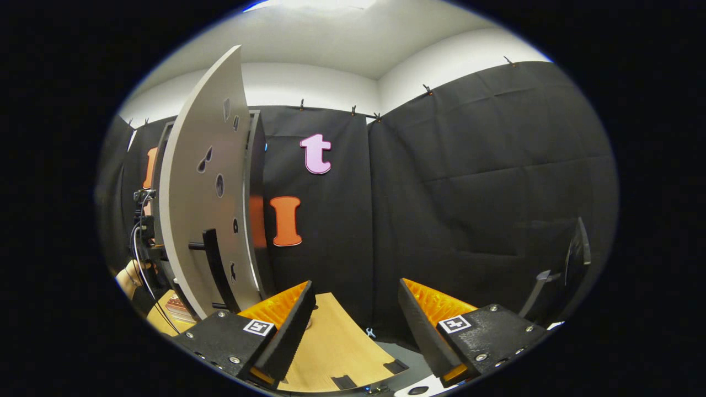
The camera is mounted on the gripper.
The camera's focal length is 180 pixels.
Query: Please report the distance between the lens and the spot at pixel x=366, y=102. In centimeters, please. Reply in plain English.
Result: In camera coordinates, the spot at pixel x=366, y=102 has a depth of 155.7 cm.
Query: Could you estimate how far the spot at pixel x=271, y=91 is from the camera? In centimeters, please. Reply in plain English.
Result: The distance from the camera to the spot at pixel x=271, y=91 is 111.0 cm.
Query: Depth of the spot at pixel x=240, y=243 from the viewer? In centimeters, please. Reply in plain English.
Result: From the lens, the spot at pixel x=240, y=243 is about 34.1 cm away.
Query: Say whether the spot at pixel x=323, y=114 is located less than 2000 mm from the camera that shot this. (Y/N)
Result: Y
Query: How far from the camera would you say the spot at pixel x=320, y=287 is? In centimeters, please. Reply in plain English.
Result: Along the camera's viewing axis, the spot at pixel x=320, y=287 is 97.7 cm out.
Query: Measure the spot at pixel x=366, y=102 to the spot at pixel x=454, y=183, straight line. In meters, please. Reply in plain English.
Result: The straight-line distance between the spot at pixel x=366, y=102 and the spot at pixel x=454, y=183 is 1.428 m.
